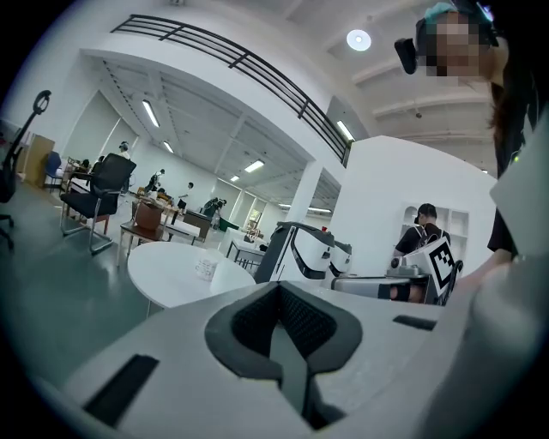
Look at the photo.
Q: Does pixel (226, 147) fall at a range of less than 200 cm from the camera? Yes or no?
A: No.
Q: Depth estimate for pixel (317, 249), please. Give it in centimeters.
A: Approximately 127.7 cm.
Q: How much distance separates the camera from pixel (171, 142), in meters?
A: Approximately 3.971 m.
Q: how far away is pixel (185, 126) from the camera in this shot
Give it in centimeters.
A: Approximately 287.1 cm.
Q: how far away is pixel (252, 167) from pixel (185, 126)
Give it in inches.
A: Approximately 95.3 in.
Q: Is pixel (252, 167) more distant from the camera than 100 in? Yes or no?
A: Yes.
